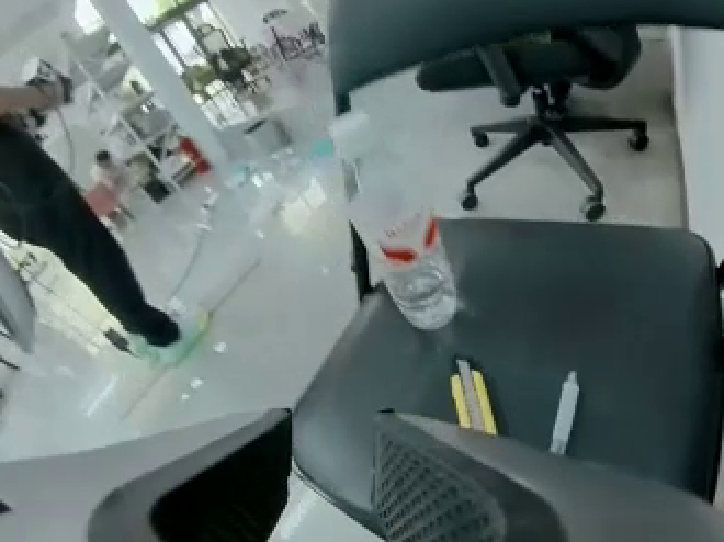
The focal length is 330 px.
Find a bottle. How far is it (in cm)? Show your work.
Pixel: (400, 231)
Edge pixels: (360, 236), (425, 204)
Span in the image = √((425 − 360)² + (236 − 204)²) = 72 px
True span ≈ 6.0 cm
Depth = focal length × true span ÷ span in the image = 330 × 6.0 ÷ 72 = 27.5 cm
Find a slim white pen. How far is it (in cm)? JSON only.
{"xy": [569, 387], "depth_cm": 23.3}
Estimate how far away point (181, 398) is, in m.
1.09
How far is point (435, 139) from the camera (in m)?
1.47
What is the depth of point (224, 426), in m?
0.09
